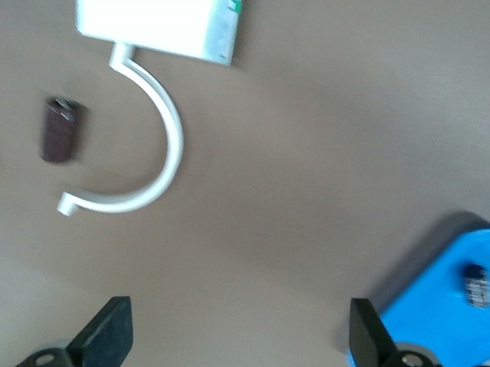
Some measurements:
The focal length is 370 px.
Q: If a horizontal line sweeps up the photo from its bottom edge, which would it touch first, the curved white plastic bracket or the dark maroon capacitor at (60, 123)?
A: the curved white plastic bracket
Q: If you convert top-origin pixel y to y-up coordinates using y' = height - y, which has the smaller y', the dark maroon capacitor or the curved white plastic bracket?
A: the curved white plastic bracket
Q: To bring the dark maroon capacitor to the middle of the view, should the image content be dragged left or right?
A: right
Q: Should the gripper head left in the camera's view if it wants to get sideways closer to the dark maroon capacitor?
A: yes
Q: Is the curved white plastic bracket inside a full-height crop that spans from the image's left edge to the gripper?
A: yes
